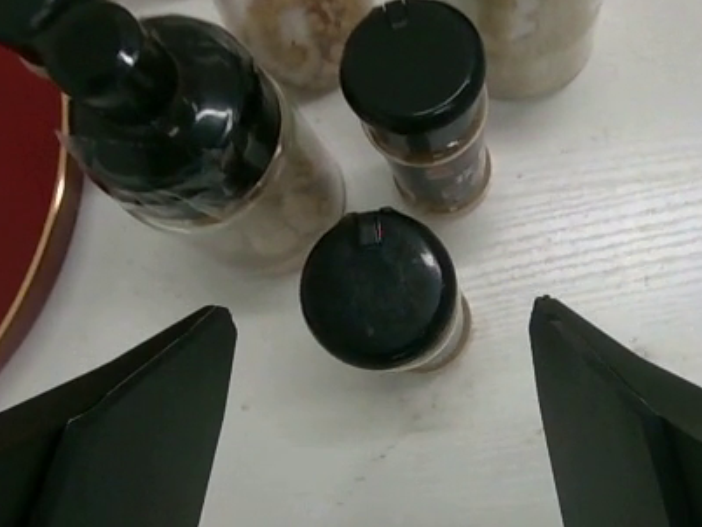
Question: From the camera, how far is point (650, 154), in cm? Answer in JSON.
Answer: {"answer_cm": 26.8}

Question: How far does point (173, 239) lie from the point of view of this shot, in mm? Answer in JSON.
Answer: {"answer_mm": 307}

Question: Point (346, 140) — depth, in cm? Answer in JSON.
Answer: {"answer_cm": 29.8}

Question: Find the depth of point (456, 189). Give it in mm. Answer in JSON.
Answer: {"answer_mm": 250}

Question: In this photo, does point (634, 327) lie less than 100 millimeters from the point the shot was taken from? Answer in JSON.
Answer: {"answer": false}

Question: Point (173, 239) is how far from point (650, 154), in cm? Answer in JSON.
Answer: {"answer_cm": 20.5}

